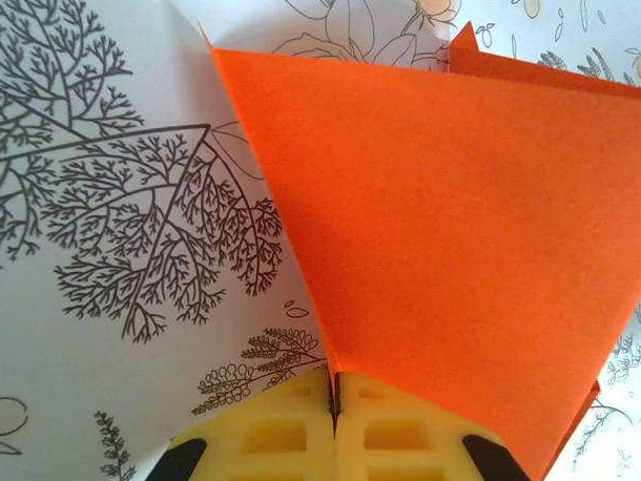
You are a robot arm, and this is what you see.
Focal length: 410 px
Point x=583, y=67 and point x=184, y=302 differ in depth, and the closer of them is point x=184, y=302.
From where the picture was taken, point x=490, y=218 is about 3.4 in away.
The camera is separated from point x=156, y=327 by 3.4 in.
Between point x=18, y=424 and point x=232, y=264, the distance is 2.0 in.
